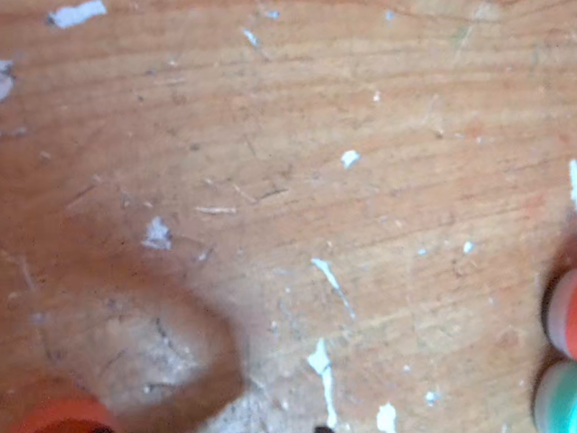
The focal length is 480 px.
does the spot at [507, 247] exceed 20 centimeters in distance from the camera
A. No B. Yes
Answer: A.
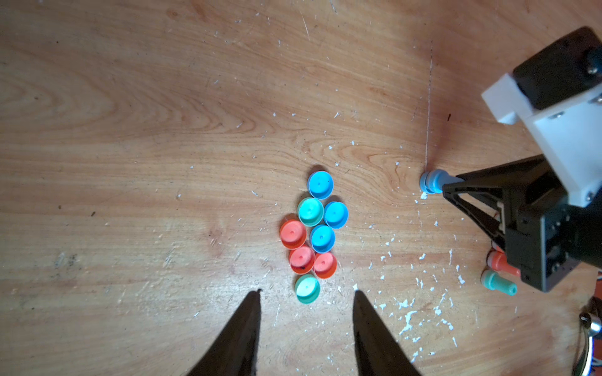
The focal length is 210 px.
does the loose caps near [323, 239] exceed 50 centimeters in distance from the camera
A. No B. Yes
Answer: A.
